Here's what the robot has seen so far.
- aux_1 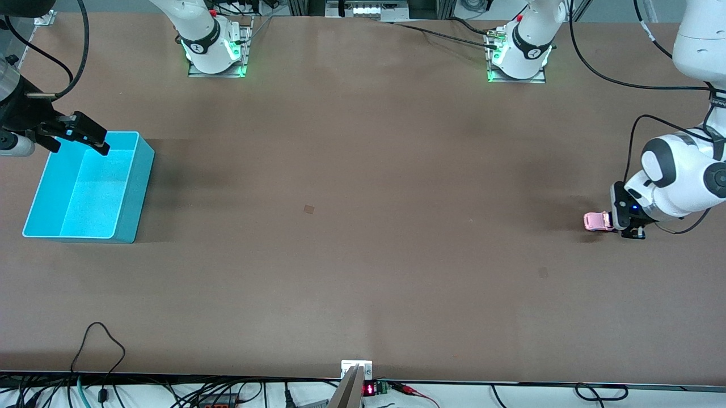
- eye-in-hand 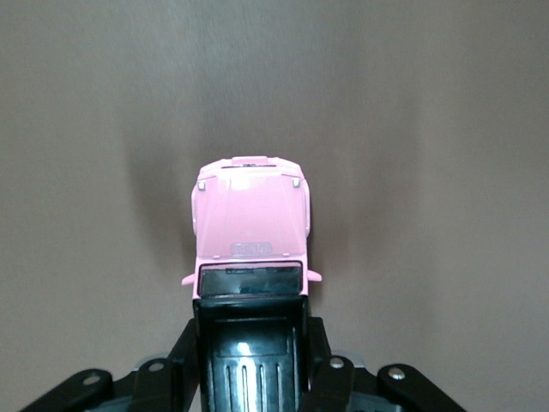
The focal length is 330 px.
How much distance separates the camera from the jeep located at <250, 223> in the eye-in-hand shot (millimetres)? 138
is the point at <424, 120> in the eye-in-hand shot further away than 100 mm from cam Yep
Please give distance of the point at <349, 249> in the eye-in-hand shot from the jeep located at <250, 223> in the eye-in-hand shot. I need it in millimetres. 58
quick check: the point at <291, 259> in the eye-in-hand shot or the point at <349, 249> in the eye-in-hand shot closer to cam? point at <291, 259> in the eye-in-hand shot
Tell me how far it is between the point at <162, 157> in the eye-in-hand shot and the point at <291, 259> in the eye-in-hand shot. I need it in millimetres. 77
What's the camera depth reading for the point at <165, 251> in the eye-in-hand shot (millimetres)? 164
